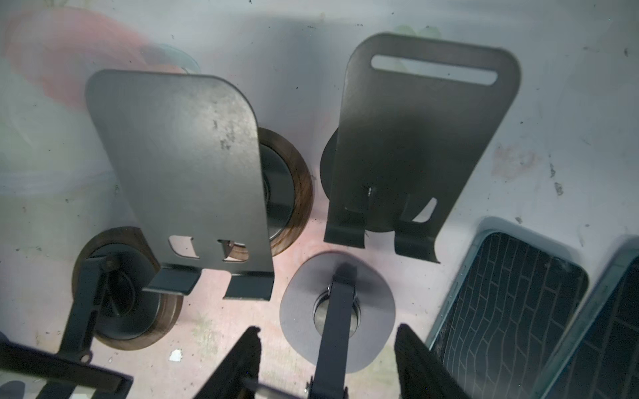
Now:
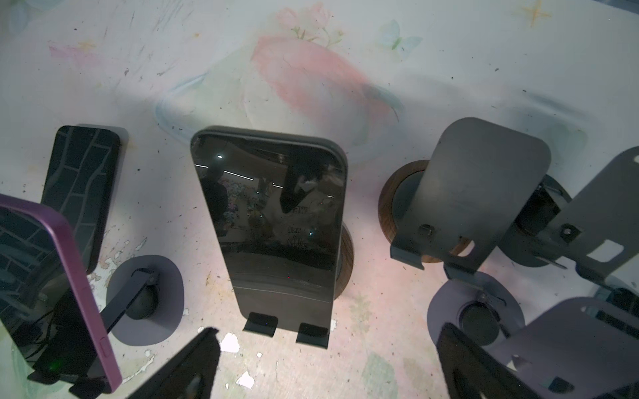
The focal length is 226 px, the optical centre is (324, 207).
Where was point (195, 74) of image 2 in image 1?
out of view
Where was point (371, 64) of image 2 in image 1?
[146, 14]
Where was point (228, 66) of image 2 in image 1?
out of view
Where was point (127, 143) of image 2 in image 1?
out of view
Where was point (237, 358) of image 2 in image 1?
out of view
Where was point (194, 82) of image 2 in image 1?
out of view
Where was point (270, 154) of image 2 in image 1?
out of view
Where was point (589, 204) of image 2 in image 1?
[359, 150]
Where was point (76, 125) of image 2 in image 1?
out of view
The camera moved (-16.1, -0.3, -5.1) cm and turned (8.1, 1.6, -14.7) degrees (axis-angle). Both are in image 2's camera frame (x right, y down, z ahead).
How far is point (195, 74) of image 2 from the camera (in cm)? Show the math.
Match in image 1: out of view, so can't triangulate
Estimated depth ≈ 25.8 cm
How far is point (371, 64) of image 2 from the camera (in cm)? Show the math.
Match in image 1: (146, 14)
Lens distortion: small, but non-square pixels can throw off triangulation
Estimated depth ≈ 24.7 cm
